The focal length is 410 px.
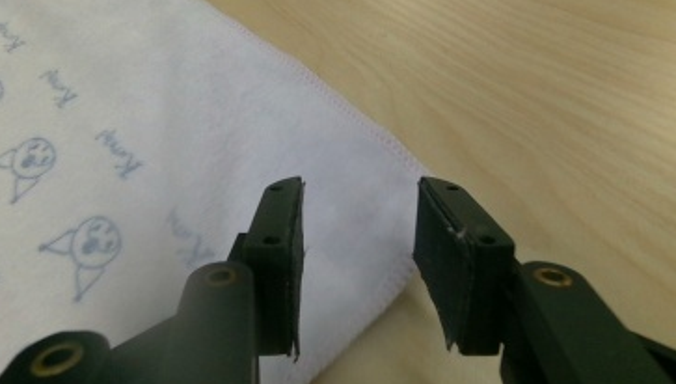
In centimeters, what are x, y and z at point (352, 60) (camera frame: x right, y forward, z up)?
(0.6, 17.9, 5.8)

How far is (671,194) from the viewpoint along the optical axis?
0.463 ft

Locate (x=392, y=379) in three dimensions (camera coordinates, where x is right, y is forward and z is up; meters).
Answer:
(0.016, 0.119, -0.055)

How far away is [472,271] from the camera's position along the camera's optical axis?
0.073 meters

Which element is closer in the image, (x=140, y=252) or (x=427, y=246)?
(x=427, y=246)

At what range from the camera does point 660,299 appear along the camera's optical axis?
126mm

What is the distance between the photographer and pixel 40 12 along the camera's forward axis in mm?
207

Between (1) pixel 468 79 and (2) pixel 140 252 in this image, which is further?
(1) pixel 468 79

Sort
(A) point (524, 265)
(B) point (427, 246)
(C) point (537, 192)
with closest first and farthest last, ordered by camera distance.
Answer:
(A) point (524, 265)
(B) point (427, 246)
(C) point (537, 192)

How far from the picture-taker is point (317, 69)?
0.178 m

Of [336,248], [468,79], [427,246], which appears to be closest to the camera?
[427,246]

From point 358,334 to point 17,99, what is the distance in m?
0.188

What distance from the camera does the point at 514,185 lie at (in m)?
0.146

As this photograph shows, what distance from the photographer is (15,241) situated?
0.467 feet

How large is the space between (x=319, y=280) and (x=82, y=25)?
18.7 cm

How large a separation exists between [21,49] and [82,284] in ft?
0.478

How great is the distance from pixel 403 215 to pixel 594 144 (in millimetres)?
82

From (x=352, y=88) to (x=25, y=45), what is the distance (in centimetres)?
16.9

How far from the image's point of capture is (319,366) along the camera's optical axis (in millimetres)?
100

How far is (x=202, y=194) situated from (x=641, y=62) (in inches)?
7.23

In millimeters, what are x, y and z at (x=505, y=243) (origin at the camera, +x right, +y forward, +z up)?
(29, 72, -9)

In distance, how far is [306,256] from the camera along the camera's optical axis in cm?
12.2

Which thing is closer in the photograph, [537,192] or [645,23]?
[537,192]
